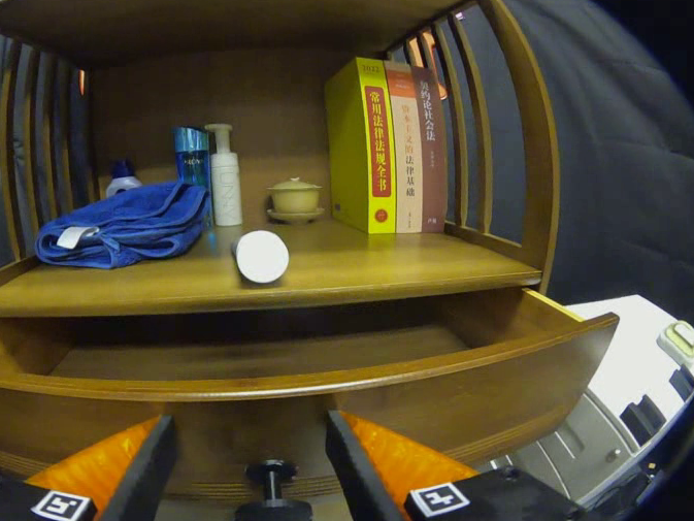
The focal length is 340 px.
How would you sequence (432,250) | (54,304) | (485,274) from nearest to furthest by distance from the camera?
(54,304) → (485,274) → (432,250)

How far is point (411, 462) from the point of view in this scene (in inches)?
3.76

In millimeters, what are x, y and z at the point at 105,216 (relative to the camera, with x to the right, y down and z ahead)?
(-245, -60, 284)

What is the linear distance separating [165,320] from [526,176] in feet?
1.593

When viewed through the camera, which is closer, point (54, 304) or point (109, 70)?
point (54, 304)

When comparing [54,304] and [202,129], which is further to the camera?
[202,129]

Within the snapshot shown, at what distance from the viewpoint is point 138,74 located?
423mm

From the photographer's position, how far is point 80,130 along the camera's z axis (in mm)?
379

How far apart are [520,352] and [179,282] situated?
0.813 feet

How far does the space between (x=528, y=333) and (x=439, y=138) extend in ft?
0.986

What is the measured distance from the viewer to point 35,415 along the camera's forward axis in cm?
9.8

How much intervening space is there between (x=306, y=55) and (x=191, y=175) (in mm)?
339

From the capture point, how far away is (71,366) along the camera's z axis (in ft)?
0.879

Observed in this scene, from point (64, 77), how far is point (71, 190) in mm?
218

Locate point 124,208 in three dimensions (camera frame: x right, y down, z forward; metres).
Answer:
(-0.225, -0.068, 0.291)

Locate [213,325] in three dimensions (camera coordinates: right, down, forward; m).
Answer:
(-0.169, 0.096, 0.402)

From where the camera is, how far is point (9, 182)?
217mm

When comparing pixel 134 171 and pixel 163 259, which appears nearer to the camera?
pixel 163 259

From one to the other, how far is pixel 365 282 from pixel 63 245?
0.291m

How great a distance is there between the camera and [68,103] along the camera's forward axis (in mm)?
324

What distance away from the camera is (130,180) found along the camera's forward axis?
0.438 meters

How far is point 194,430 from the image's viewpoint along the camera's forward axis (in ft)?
0.404

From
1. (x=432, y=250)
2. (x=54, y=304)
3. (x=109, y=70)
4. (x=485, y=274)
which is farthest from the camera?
(x=109, y=70)
